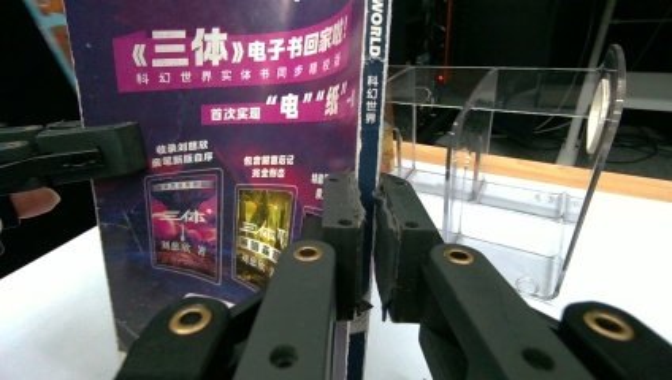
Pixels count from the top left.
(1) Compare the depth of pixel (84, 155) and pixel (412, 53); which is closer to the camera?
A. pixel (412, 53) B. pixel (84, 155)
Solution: B. pixel (84, 155)
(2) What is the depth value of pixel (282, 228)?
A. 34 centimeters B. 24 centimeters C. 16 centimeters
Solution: C. 16 centimeters
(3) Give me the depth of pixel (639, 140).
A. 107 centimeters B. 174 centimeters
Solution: B. 174 centimeters
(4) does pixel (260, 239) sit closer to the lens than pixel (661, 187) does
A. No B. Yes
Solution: B. Yes
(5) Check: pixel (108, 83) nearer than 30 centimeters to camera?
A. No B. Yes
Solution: B. Yes
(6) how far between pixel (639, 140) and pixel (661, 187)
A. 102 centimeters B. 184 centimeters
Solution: B. 184 centimeters
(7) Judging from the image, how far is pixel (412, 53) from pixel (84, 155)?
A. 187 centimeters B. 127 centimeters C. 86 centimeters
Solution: A. 187 centimeters
